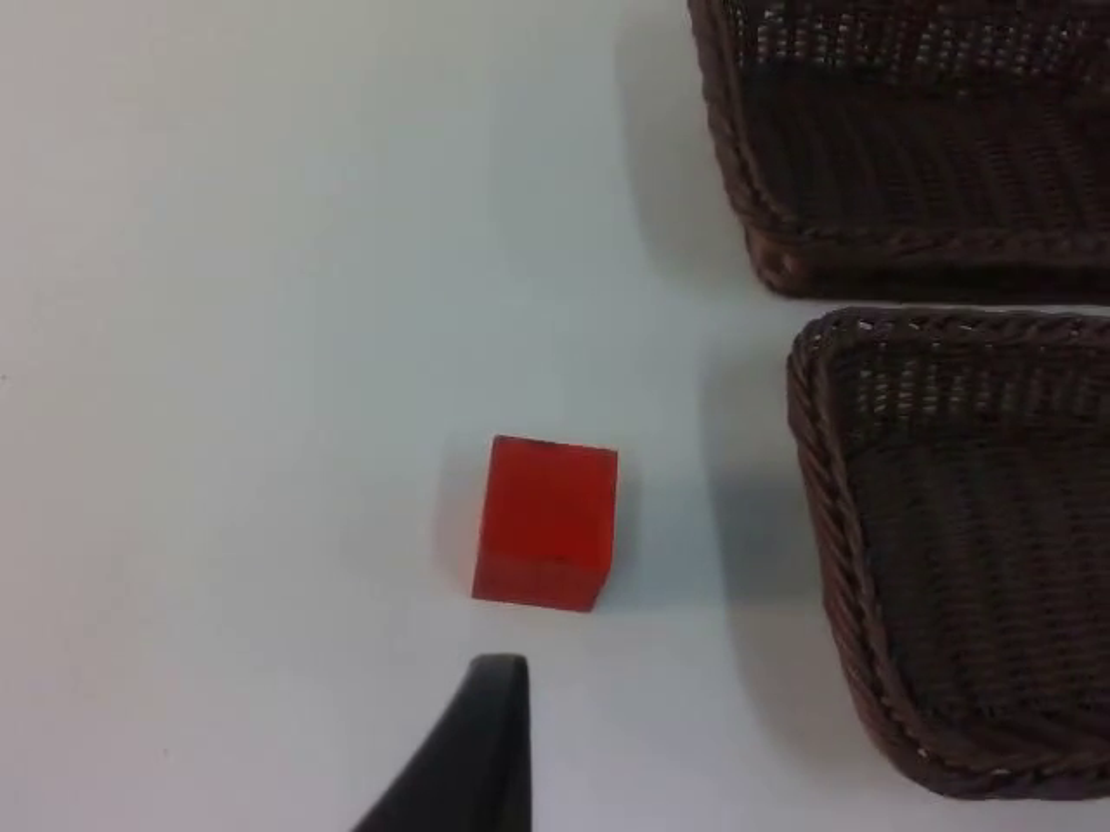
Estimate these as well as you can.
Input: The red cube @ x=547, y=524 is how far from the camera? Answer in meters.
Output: 0.390 m
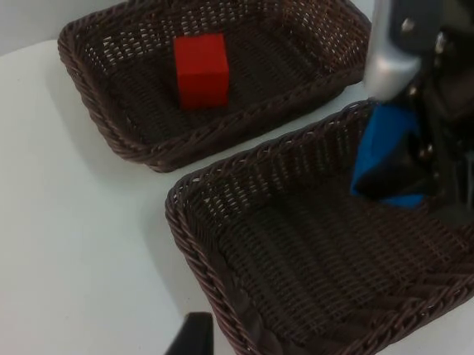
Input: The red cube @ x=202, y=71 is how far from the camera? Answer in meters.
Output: 0.482 m
